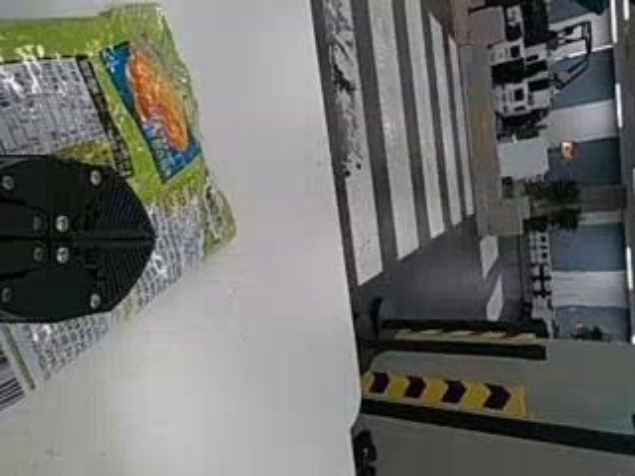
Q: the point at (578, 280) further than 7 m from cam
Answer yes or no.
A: yes
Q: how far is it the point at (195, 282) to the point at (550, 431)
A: 1.28 m
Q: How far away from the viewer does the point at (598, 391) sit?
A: 2.02 m
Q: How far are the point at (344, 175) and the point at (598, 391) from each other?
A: 1.56 m
